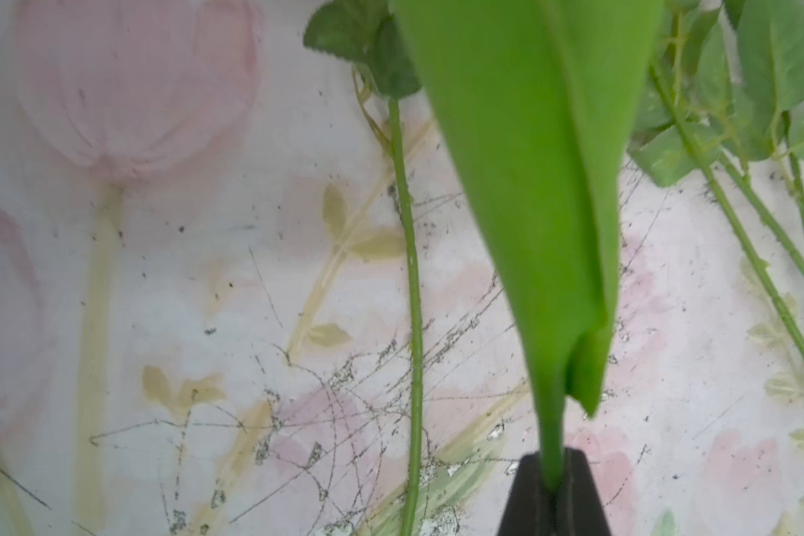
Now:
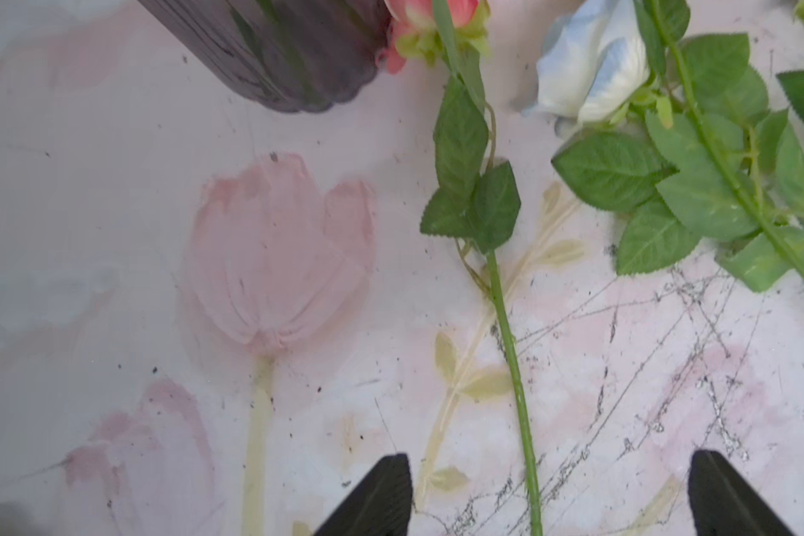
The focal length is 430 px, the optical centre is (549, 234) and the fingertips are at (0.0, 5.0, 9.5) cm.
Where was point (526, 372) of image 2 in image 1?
[422, 237]
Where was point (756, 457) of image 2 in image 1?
[635, 340]
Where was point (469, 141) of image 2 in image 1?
out of view
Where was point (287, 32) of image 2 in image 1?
out of view
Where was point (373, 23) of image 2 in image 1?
out of view
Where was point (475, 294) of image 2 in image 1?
[374, 150]
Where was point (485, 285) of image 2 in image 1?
[385, 139]
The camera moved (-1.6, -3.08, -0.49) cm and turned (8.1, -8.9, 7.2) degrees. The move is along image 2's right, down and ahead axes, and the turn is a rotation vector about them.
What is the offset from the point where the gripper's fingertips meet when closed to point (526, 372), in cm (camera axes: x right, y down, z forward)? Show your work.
In image 1: (422, 237)
Lens distortion: small, but non-square pixels can throw off triangulation
Depth by eye ≈ 23.6 cm
Right of the camera ≈ -1.3 cm
Down from the camera ≈ 7.1 cm
From the fingertips = (right, down, depth) − fingertips = (-1.3, 7.1, 23.6) − (0.0, 5.0, 9.5) = (-1.3, 2.1, 14.1) cm
Would closing now pinch that exact spot? no
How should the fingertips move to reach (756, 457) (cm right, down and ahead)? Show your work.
In image 1: (635, 340)
Lens distortion: small, but non-square pixels can throw off triangulation
Depth by eye ≈ 22.6 cm
Right of the camera ≈ 10.9 cm
Down from the camera ≈ 11.0 cm
From the fingertips = (right, down, depth) − fingertips = (10.9, 11.0, 22.6) − (0.0, 5.0, 9.5) = (10.9, 6.0, 13.1) cm
Would closing now pinch that exact spot? no
